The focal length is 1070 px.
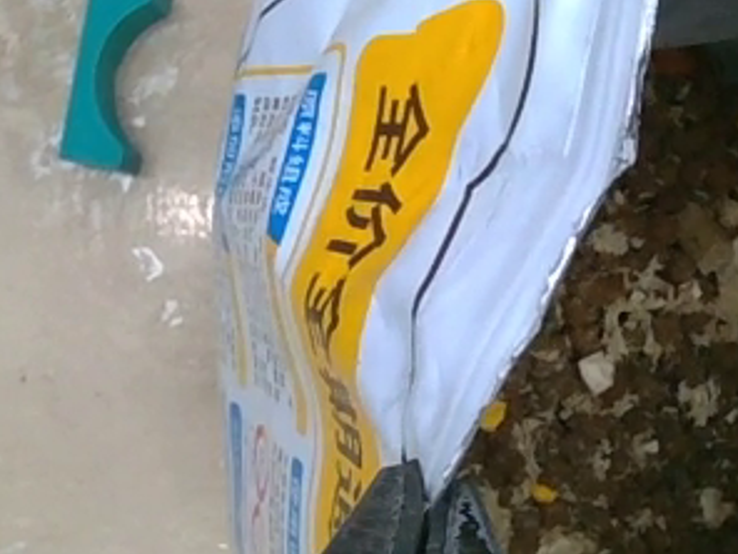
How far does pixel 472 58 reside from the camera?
15.6 cm

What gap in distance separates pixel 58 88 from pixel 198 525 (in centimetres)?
18.8

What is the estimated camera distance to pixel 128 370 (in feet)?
1.484

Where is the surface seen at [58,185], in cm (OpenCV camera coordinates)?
(-12.5, -3.7, 45.5)

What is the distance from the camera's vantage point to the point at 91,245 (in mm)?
454

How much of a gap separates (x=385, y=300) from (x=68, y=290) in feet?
1.059

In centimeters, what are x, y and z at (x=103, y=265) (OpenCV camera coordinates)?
(-10.7, -0.4, 45.4)

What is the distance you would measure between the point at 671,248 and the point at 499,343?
0.481 ft

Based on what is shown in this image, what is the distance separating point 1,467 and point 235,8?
0.694 feet

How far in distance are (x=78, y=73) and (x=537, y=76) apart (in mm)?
321

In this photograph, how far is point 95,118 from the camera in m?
0.429

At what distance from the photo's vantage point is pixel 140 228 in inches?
17.81

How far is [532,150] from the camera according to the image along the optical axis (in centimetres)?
13.9

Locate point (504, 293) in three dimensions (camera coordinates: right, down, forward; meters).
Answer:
(0.018, 0.002, 0.135)

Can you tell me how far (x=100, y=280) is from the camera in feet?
1.488

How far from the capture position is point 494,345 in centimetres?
13.4

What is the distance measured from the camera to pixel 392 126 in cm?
16.9
